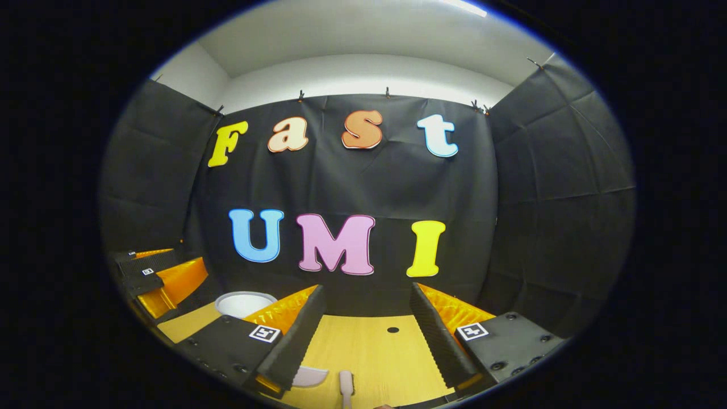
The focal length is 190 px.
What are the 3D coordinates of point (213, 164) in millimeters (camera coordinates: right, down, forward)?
(-796, -266, 685)

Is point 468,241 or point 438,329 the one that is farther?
point 468,241

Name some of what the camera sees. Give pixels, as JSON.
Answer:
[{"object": "dustpan", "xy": [309, 376]}, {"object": "garbage bin", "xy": [244, 304]}, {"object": "broom", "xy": [346, 386]}]

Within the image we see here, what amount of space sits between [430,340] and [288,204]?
0.739 meters

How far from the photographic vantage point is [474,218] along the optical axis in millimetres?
734

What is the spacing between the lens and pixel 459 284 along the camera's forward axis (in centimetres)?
72.6

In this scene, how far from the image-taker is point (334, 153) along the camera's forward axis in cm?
74.0

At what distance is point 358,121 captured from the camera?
0.724 m

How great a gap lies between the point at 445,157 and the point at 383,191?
33.1 centimetres

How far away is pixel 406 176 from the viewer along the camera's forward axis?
743 mm

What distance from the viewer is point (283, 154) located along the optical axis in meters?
0.719

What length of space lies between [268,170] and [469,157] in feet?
3.047

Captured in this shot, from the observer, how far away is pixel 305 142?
715 mm

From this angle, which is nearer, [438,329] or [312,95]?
[438,329]

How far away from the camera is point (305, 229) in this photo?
0.715m

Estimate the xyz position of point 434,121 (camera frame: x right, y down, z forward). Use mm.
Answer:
(329, -463, 720)

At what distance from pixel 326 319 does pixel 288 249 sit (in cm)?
40.4
